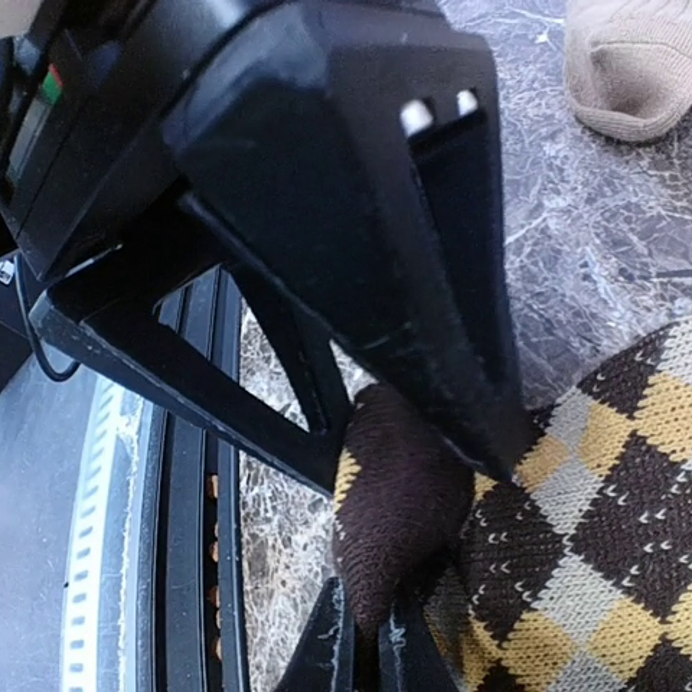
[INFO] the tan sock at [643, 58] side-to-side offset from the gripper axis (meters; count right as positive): 0.074
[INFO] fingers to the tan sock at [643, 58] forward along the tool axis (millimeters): 63
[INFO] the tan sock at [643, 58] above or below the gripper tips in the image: above
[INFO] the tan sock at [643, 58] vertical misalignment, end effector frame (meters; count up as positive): 0.113
